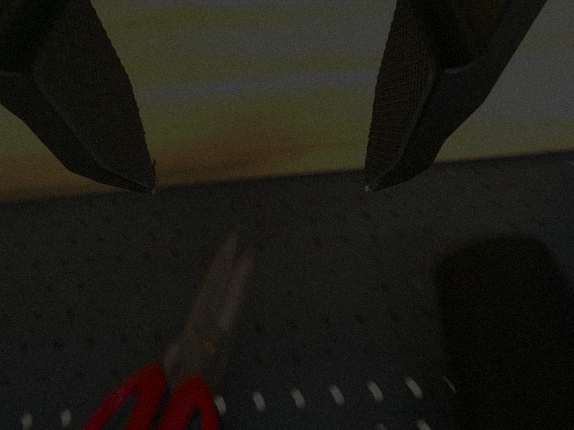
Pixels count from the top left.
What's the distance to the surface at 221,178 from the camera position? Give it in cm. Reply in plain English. It's 34.2 centimeters away.
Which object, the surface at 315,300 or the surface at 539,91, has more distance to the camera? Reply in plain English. The surface at 539,91 is further.
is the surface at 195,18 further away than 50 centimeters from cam No.
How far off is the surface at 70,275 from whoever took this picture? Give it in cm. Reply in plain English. Around 27.8 centimeters.
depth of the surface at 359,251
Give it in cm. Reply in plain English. It's 28.9 centimeters away.
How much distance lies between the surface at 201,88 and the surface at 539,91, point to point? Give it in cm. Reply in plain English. About 29.5 centimeters.
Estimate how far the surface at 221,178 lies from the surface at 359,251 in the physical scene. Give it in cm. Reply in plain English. I'd say 14.8 centimeters.
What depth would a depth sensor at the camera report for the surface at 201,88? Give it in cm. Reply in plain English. It's about 27.8 centimeters away.
